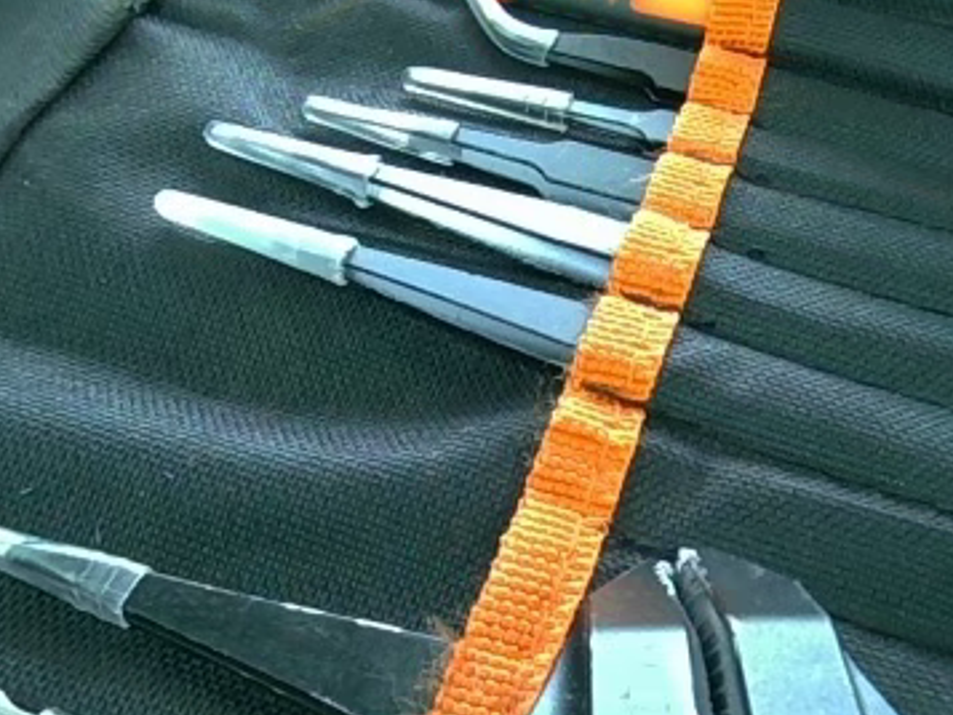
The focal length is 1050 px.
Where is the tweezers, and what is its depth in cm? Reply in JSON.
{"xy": [604, 180], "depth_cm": 14.1}
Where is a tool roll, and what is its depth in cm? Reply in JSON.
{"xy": [900, 353], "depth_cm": 12.7}
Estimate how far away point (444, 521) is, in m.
0.11
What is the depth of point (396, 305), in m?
0.13
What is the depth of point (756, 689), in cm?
7.1
